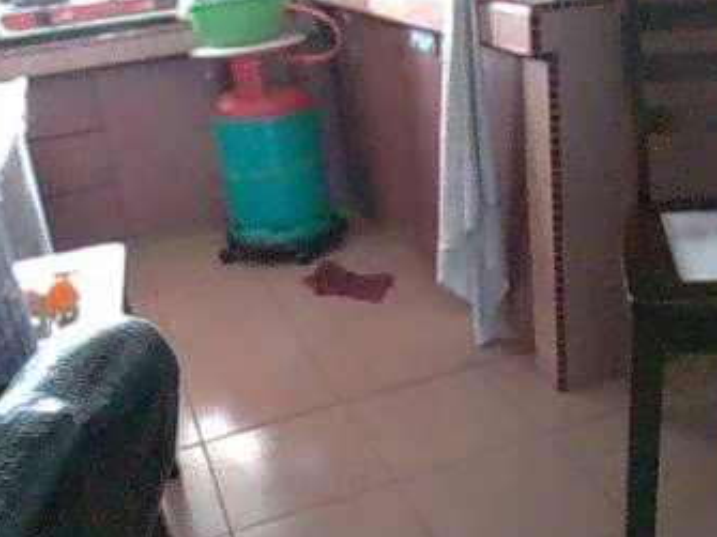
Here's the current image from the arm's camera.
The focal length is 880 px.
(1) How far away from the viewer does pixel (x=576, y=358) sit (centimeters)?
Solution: 150.2 centimeters
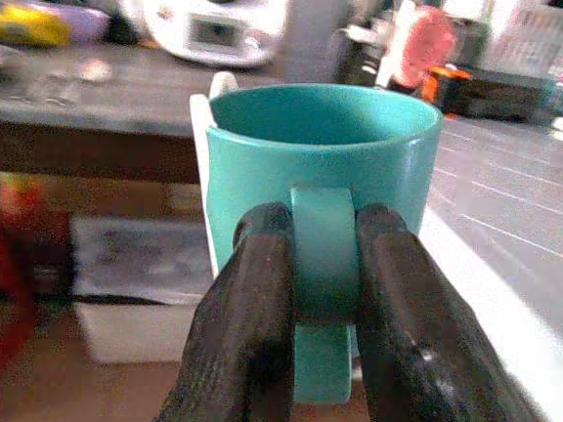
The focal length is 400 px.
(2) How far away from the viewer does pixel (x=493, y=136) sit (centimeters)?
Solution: 68.6 centimeters
